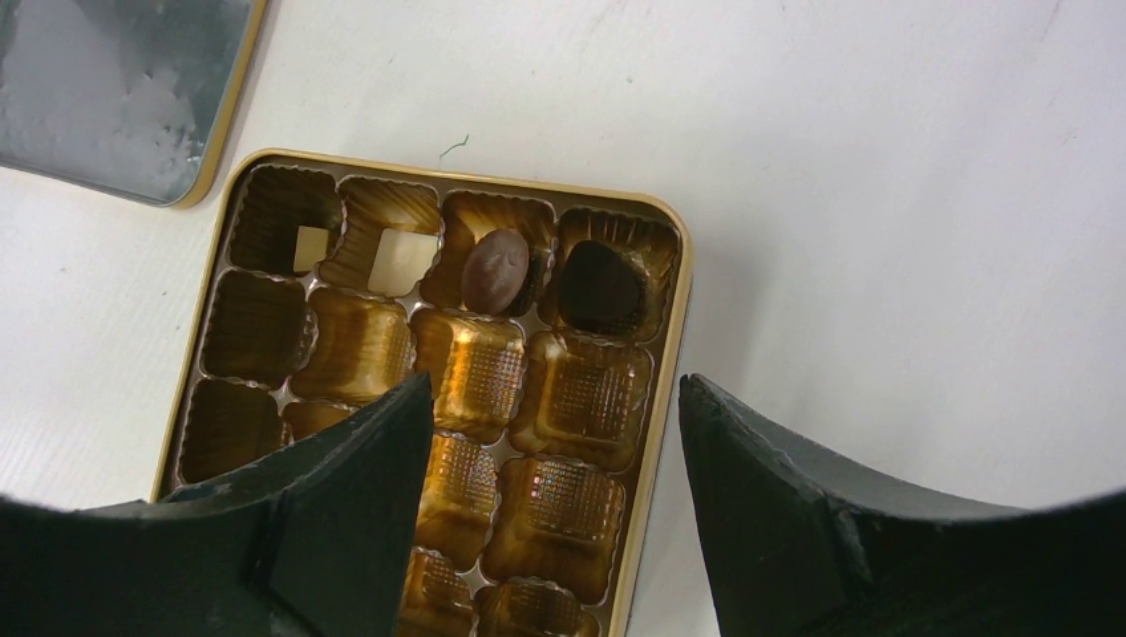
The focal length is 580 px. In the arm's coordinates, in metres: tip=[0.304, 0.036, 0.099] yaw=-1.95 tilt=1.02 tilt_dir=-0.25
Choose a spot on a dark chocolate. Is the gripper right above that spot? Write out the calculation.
Dark chocolate: at (494, 272)
Where the gripper would land: (600, 387)
Offset right in the picture ≈ -0.037 m
Offset up in the picture ≈ 0.044 m
Picture right, in the arm's axes = (cos(yaw), sin(yaw)) = (cos(-1.95), sin(-1.95)) = (-0.370, -0.929)
Picture up, in the arm's axes = (-sin(yaw), cos(yaw)) = (0.929, -0.370)
Move = offset right × picture right + offset up × picture up = -0.037 × (-0.370, -0.929) + 0.044 × (0.929, -0.370) = (0.055, 0.018) m
Goal = tip + move = (0.304, 0.036) + (0.055, 0.018) = (0.359, 0.054) m
Length of the move = √(0.055² + 0.018²) = 0.058 m
Lined up (within 0.02 m)? 0.058 ≥ 0.02, so no
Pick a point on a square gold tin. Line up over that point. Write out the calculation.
Square gold tin: at (553, 390)
Where the gripper would land: (600, 387)
Offset right in the picture ≈ -0.019 m
Offset up in the picture ≈ -0.001 m
Picture right, in the arm's axes = (cos(yaw), sin(yaw)) = (cos(-1.95), sin(-1.95)) = (-0.370, -0.929)
Picture up, in the arm's axes = (-sin(yaw), cos(yaw)) = (0.929, -0.370)
Move = offset right × picture right + offset up × picture up = -0.019 × (-0.370, -0.929) + (-0.001) × (0.929, -0.370) = (0.006, 0.018) m
Goal = tip + move = (0.304, 0.036) + (0.006, 0.018) = (0.310, 0.054) m
Length of the move = √(0.006² + 0.018²) = 0.019 m
Lined up before moving (within 0.02 m)? 0.019 < 0.02, so yes
